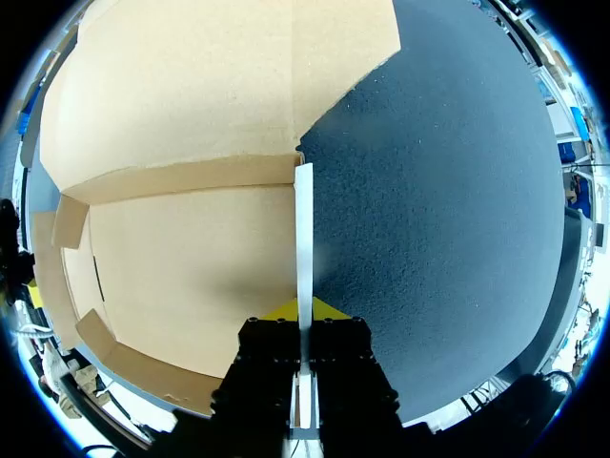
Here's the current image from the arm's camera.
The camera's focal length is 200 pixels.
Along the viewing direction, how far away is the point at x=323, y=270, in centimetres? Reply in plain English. Estimated at 10.7 centimetres.
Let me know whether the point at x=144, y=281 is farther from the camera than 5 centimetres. yes
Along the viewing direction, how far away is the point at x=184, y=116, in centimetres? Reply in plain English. 9.5 centimetres from the camera.
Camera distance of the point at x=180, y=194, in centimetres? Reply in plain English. Somewhere near 10.0 centimetres.
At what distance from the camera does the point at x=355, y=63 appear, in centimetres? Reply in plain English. I'd estimate 9.4 centimetres.
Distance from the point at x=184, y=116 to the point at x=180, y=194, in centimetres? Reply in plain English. The distance is about 5.1 centimetres.
